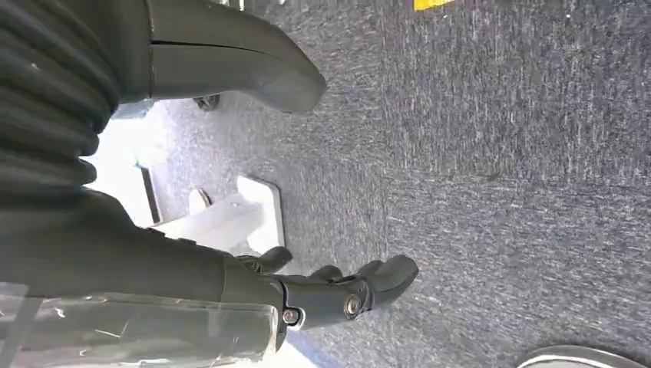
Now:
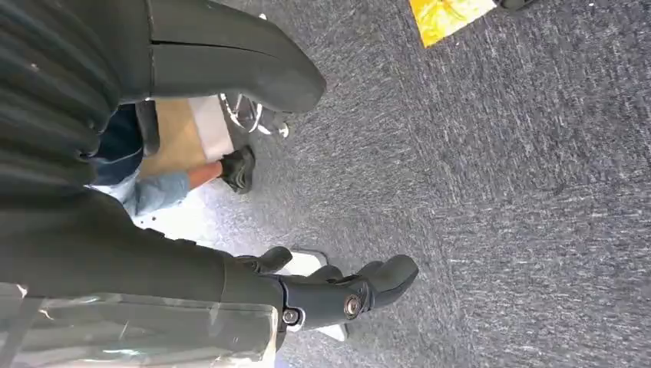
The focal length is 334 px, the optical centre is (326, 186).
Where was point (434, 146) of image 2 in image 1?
[399, 111]
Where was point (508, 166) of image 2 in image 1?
[457, 147]
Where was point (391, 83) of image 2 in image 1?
[374, 38]
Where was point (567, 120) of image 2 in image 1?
[516, 119]
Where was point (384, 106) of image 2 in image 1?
[363, 59]
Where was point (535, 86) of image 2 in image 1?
[500, 79]
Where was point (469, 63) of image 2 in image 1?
[450, 39]
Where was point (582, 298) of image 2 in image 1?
[483, 268]
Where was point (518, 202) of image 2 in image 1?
[457, 180]
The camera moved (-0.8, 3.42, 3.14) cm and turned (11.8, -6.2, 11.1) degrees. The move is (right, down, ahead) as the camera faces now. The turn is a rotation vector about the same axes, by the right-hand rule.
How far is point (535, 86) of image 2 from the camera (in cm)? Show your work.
Match in image 1: (500, 79)
Lens distortion: small
Without the rotation = (500, 79) rotated by (-11.8, 6.2, -11.1) degrees = (519, 112)
Shift in y = 112 - 86 = 26 px
Pixels from centre = 112 - 186 = -74 px
Depth = (focal length * move down - pixels from centre * move ahead) / shift = (334 * 3.42 - (-74) * 3.14) / 26 = (1142.28 - (-232.36)) / 26 = 1374.64 / 26 = 52.9 cm
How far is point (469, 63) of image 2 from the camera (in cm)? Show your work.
Match in image 1: (450, 39)
Lens distortion: small
Without the rotation = (450, 39) rotated by (-11.8, 6.2, -11.1) degrees = (458, 87)
Shift in y = 87 - 63 = 24 px
Pixels from centre = 87 - 186 = -99 px
Depth = (focal length * move down - pixels from centre * move ahead) / shift = (334 * 3.42 - (-99) * 3.14) / 24 = (1142.28 - (-310.86)) / 24 = 1453.14 / 24 = 60.5 cm
